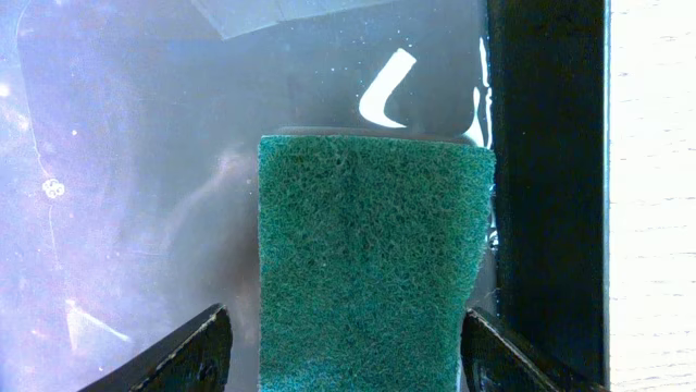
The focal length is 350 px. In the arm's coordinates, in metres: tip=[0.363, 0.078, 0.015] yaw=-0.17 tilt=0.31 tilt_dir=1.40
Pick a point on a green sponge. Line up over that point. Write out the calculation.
Green sponge: at (373, 201)
Spot straight below the gripper: (344, 324)
Gap right in the picture: about 0.007 m
Gap up in the picture: about 0.034 m
Picture right, in the arm's axes = (cos(yaw), sin(yaw)) = (cos(-0.17), sin(-0.17)) = (0.986, -0.169)
Picture up, in the arm's axes = (-sin(yaw), cos(yaw)) = (0.169, 0.986)
Move = gap right * picture right + gap up * picture up = 0.007 * (0.986, -0.169) + 0.034 * (0.169, 0.986) = (0.013, 0.032) m
Target = tip + move = (0.363, 0.078) + (0.013, 0.032) = (0.376, 0.110) m
Distance to move = sqrt(0.013^2 + 0.032^2) = 0.035 m
Lined up before the move (within 0.02 m)? 0.035 >= 0.02, so no
